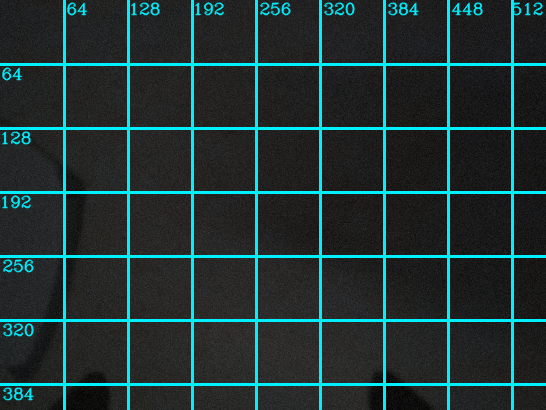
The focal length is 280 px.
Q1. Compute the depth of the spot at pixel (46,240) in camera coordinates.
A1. 21.4 centimeters.

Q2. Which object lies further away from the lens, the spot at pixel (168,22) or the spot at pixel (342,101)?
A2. The spot at pixel (168,22).

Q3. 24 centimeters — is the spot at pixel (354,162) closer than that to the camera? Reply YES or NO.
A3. YES.

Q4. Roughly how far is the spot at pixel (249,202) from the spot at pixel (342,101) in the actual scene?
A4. 7.0 centimeters.

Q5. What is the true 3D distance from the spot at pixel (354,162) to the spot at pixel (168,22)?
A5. 14.5 centimeters.

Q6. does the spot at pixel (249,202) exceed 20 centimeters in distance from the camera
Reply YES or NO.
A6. NO.

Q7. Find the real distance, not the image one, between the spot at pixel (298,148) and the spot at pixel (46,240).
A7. 22.3 centimeters.

